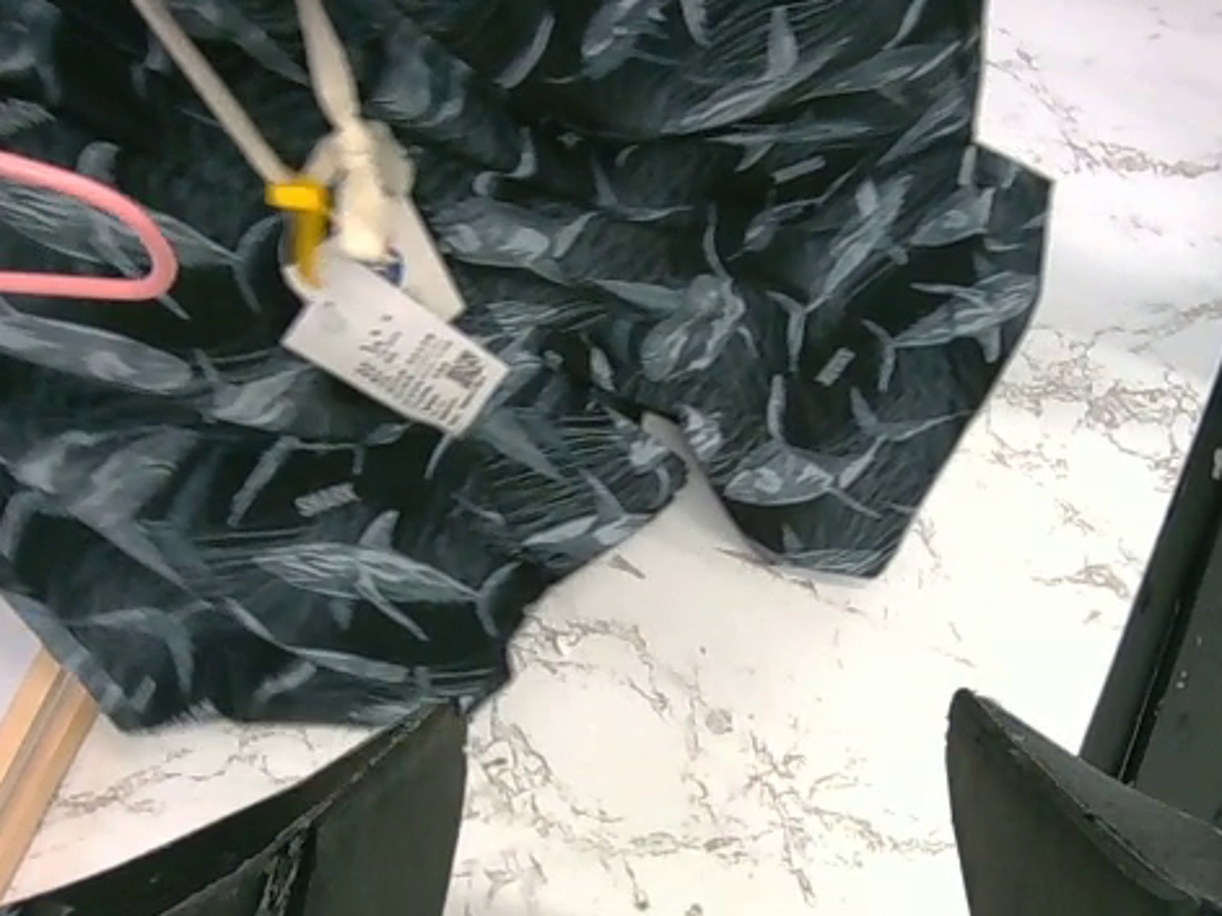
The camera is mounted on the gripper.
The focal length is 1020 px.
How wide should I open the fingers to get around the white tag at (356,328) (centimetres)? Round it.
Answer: Somewhere near 4 centimetres.
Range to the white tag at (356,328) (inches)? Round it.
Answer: About 16 inches from the camera.
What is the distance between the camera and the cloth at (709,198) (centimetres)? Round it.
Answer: The cloth at (709,198) sits about 49 centimetres away.
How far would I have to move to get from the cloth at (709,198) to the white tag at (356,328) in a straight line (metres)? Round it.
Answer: Just about 0.18 metres.
